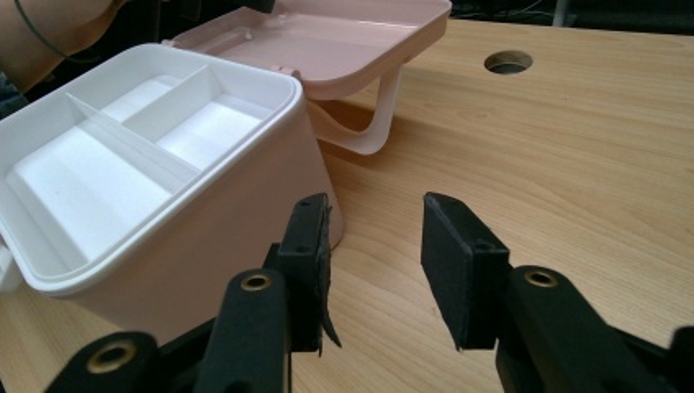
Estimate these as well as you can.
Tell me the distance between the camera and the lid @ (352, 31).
34.4 centimeters.

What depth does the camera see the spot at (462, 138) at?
33.3 centimeters.

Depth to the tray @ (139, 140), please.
21.4 centimeters.

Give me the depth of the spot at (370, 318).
24.0 centimeters.

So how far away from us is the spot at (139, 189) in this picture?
21.7 centimeters.

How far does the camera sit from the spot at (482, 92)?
37.1 centimeters.

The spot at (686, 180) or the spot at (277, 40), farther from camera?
The spot at (277, 40).

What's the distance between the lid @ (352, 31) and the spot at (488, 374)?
30.6 centimeters.

